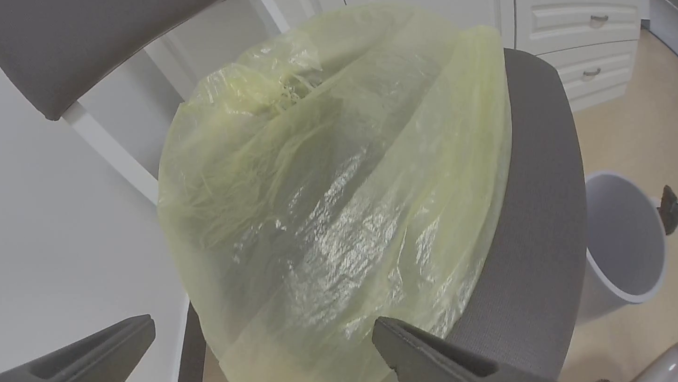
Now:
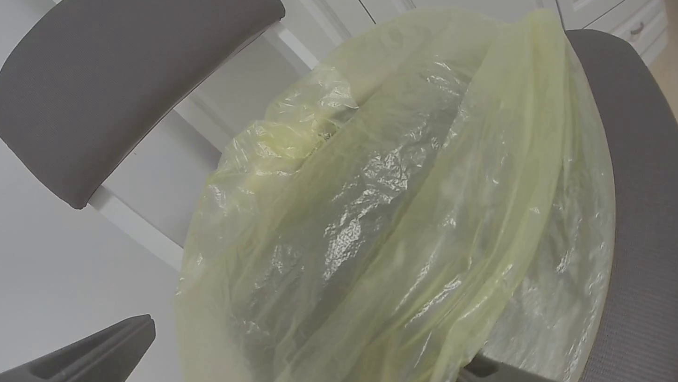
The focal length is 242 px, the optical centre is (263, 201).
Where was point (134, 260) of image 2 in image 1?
[81, 193]
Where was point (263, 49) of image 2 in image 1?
[242, 6]
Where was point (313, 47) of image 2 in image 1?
[287, 13]
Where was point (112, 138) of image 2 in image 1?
[97, 56]
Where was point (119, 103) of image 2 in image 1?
[108, 25]
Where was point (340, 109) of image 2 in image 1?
[306, 68]
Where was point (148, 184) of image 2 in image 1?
[100, 119]
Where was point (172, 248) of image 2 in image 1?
[138, 168]
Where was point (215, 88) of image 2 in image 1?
[187, 32]
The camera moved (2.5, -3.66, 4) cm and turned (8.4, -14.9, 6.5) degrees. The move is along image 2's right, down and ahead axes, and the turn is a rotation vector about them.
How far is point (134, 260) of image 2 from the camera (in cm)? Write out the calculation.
Match in image 1: (81, 193)
Lens distortion: too large to triangulate
Depth: about 49.0 cm
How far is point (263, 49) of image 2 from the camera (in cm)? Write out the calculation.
Match in image 1: (242, 6)
Lens distortion: too large to triangulate
Depth: about 36.6 cm
